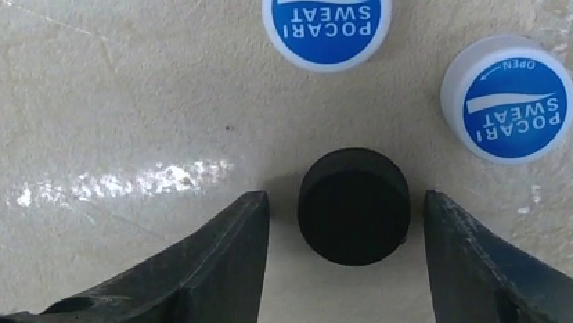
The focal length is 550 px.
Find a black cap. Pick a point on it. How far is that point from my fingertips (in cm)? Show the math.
Where the fingertips would meet: pixel (344, 204), depth ≈ 14.9 cm
Black cap: pixel (353, 205), depth ≈ 14.0 cm
Forward = object depth − fingertip depth = 14.0 − 14.9 = -0.9 cm
Right of the fingertips ≈ 0.2 cm
Down from the fingertips ≈ -0.1 cm
Total distance = √(forward² + right² + down²) = √((-0.9)² + 0.2² + (-0.1)²) = 0.9 cm
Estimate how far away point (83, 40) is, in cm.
14.0
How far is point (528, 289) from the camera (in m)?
0.083
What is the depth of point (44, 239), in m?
0.159
